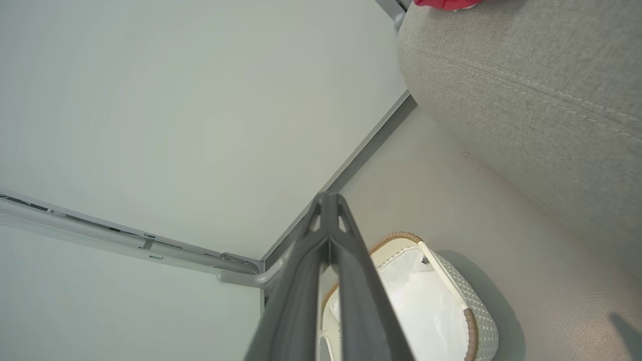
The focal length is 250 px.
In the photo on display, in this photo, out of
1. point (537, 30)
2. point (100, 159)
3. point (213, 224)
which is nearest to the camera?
point (537, 30)

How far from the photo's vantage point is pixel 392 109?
0.716 metres

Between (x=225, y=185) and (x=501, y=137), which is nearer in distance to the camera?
(x=501, y=137)

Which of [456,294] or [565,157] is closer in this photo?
[565,157]

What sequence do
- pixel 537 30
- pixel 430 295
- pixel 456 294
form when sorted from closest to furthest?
1. pixel 537 30
2. pixel 456 294
3. pixel 430 295

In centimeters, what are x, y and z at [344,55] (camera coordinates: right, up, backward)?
(5.8, 35.9, -61.1)

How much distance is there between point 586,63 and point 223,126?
70.1cm

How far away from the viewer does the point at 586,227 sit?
0.206 meters

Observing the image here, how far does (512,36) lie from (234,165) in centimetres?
70.6

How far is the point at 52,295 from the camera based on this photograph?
55.2cm

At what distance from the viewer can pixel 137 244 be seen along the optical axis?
79.0 centimetres

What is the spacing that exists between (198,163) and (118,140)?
0.666 feet

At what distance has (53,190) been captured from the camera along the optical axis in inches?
26.89

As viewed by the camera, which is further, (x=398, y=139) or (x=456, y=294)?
(x=398, y=139)

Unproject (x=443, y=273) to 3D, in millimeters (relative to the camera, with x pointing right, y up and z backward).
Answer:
(169, -103, -337)

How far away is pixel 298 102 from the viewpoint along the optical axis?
2.189ft

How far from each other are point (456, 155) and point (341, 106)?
12.88 inches

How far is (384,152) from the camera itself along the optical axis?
803 millimetres

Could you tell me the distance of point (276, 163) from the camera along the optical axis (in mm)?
774

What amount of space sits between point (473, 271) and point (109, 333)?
32.66 inches

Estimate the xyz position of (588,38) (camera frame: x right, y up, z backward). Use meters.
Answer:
(0.168, 0.101, -0.142)

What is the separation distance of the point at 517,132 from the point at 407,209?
17.47 inches

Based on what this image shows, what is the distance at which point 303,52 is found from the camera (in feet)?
1.954
